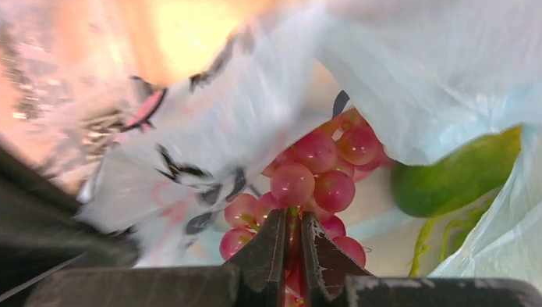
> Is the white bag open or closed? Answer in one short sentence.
The bag is open.
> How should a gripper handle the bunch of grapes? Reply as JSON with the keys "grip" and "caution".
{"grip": "gentle", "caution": "avoid squeezing hard, and lift the bunch slowly so none come loose"}
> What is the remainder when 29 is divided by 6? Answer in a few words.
The remainder is 5
> Quick one: depth of the spot at (278, 277)? In cm, please. Round it.
8
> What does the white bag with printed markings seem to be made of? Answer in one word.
Plastic
> what is distance of the red grapes seen at (314, 169) to the camera
In cm, please. Round it.
14
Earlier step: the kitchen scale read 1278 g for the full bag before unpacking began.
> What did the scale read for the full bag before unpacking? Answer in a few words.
1278 g
